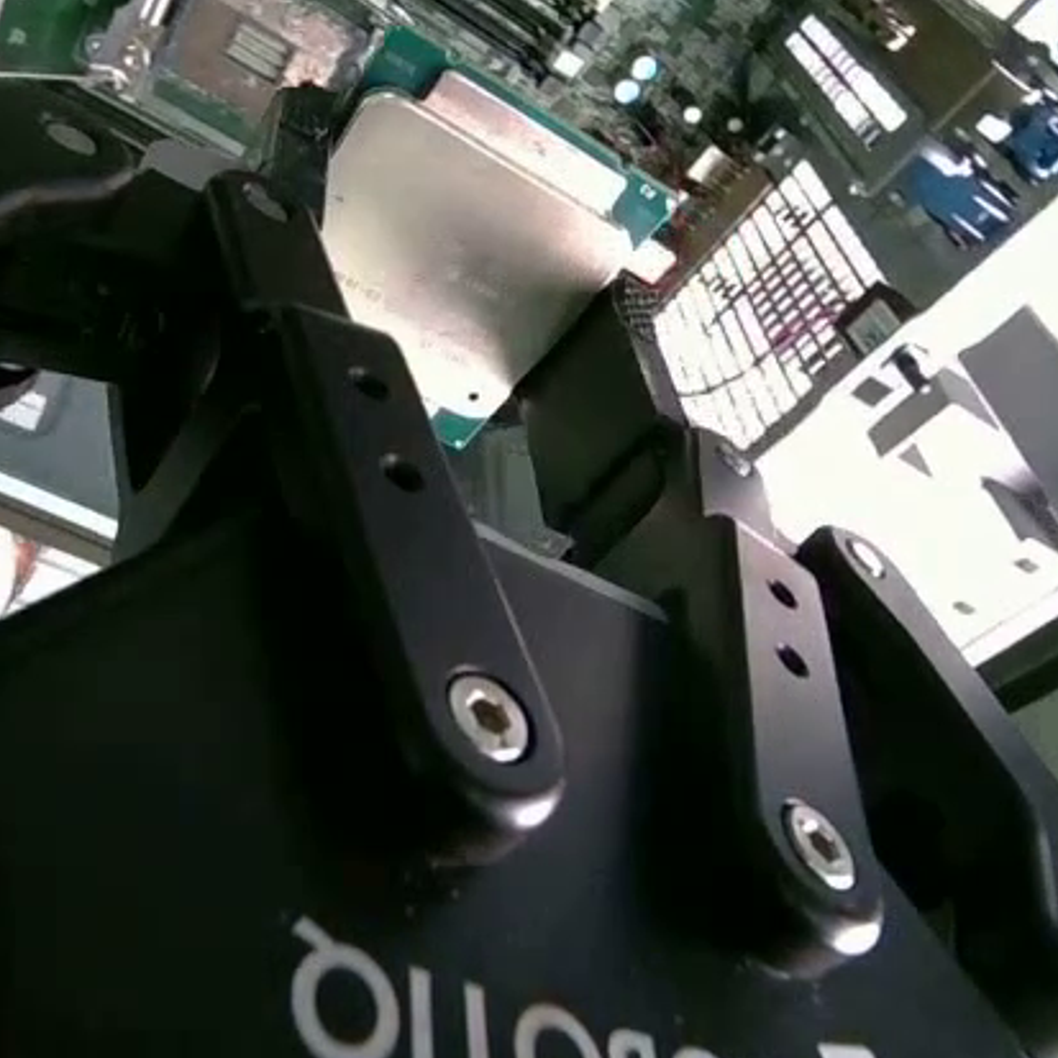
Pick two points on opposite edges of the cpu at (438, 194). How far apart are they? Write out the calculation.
True span ≈ 4.5 cm
Opposite edges: (354, 113), (570, 322)
Apparent span = √((570 - 354)² + (322 - 113)²) = 301 px
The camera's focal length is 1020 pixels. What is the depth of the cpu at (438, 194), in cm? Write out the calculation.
Depth = focal length × true span / apparent span = 1020 × 4.5 / 301 = 15.2 cm
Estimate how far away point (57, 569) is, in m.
0.524
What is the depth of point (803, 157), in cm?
32.5
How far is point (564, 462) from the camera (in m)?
0.145
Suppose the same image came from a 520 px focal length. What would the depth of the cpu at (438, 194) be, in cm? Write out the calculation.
Depth = focal length × true span / apparent span = 520 × 4.5 / 301 = 7.8 cm
